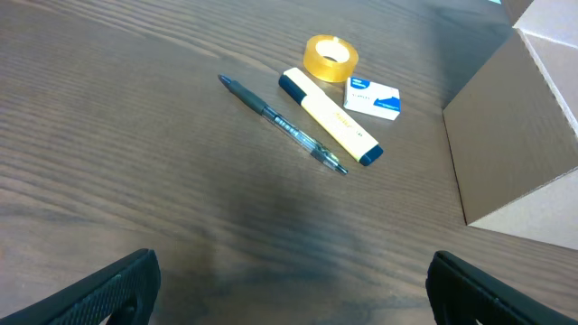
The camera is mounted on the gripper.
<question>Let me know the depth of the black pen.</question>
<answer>Approximately 0.254 m</answer>
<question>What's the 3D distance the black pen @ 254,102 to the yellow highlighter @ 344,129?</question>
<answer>Approximately 0.081 m</answer>
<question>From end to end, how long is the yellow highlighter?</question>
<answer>Approximately 0.116 m</answer>
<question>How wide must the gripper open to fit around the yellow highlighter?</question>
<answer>Approximately 0.023 m</answer>
